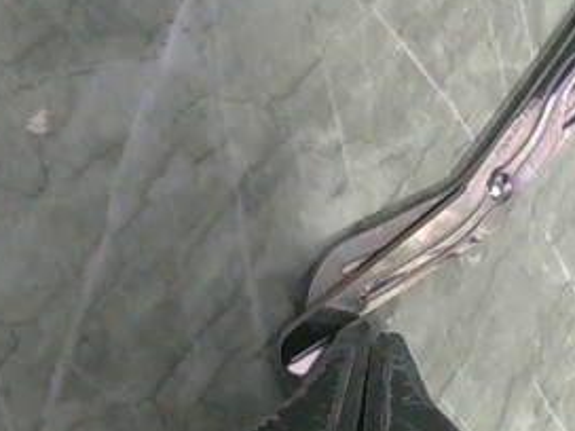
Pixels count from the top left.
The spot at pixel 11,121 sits 11 centimetres from the camera.
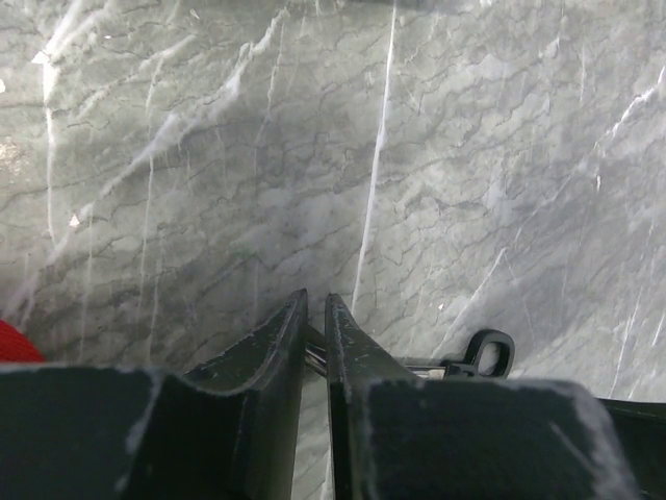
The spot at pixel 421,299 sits 18 centimetres from the camera.
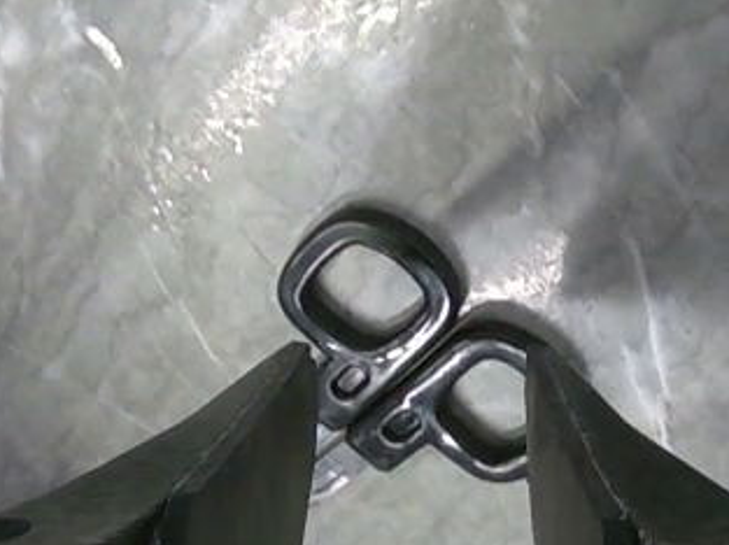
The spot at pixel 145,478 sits 9 centimetres from the camera.
